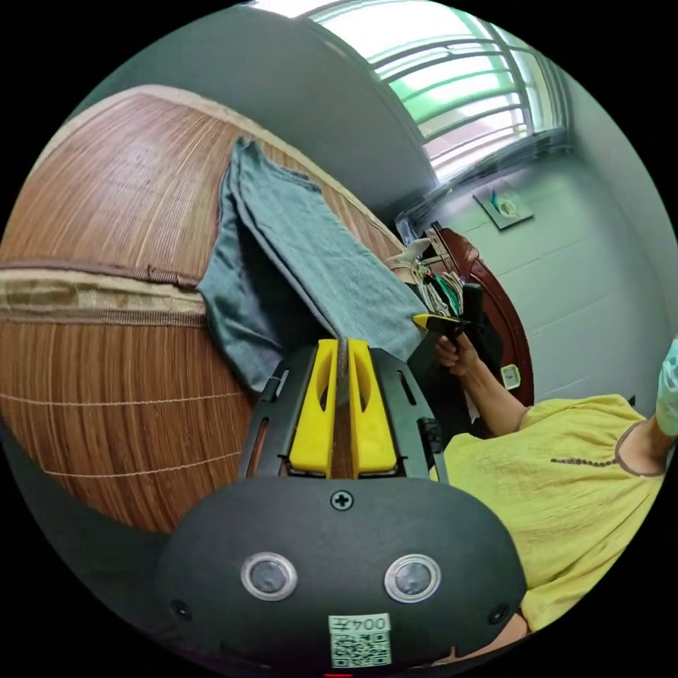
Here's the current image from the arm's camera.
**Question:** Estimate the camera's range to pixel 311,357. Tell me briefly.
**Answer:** 106 mm from the camera.

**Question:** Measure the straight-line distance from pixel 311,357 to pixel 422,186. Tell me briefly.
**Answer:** I'd say 2203 mm.

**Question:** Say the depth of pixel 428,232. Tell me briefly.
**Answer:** It's 1650 mm away.

